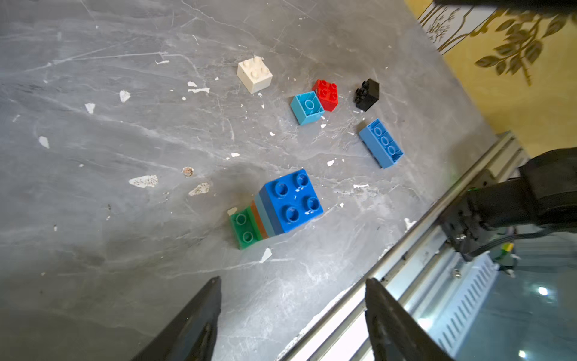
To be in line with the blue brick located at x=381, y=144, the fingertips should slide 13.3 cm right.
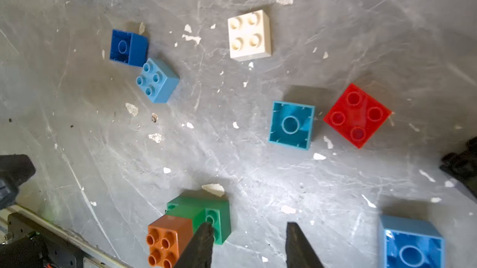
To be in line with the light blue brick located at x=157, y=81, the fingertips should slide 8.8 cm left.
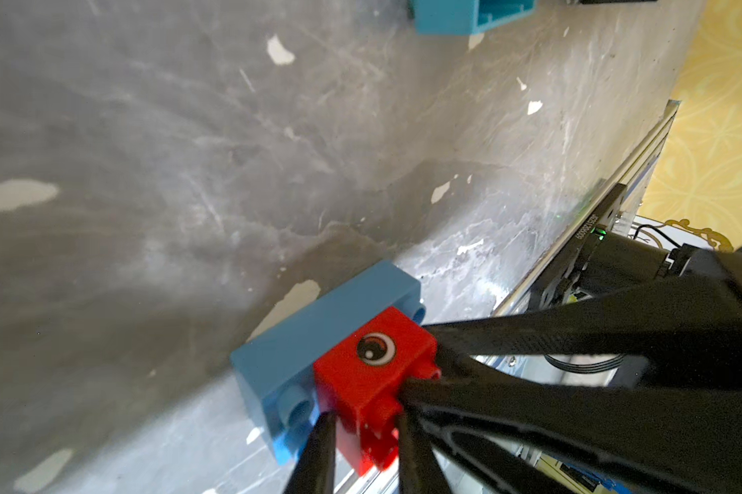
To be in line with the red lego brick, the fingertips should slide 0.7 cm right.
